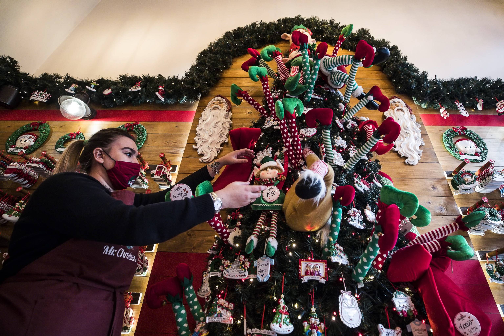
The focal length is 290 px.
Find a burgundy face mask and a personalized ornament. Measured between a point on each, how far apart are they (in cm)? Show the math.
Burgundy face mask: at (122, 173), depth ≈ 97.5 cm
Personalized ornament: at (349, 309), depth ≈ 93.4 cm
Gap in the image plane ≈ 87.7 cm
Depth gap = 97.5 - 93.4 = 4.1 cm
Straight-line distance = sqrt(gap in the image plane^2 + depth gap^2) = sqrt(87.7^2 + 4.1^2) = 87.8 cm
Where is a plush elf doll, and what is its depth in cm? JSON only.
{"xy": [268, 201], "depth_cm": 110.6}
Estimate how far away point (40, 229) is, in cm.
79.3
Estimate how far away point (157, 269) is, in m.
1.437
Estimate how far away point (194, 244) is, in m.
1.481
